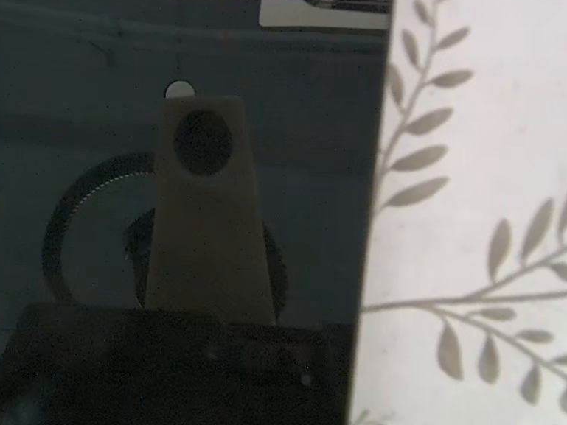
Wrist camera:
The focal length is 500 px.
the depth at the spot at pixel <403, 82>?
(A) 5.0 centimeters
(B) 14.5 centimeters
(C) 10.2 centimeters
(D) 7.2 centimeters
C
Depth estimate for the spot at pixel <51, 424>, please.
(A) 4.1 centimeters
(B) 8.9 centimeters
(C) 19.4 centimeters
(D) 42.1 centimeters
B
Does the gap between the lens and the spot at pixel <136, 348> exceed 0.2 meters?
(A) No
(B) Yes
A
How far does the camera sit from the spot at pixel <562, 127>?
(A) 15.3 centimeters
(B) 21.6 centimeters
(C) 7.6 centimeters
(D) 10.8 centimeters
D
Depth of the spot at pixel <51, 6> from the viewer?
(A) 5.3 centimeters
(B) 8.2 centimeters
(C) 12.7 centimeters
B
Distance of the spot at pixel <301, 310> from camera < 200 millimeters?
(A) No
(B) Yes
B
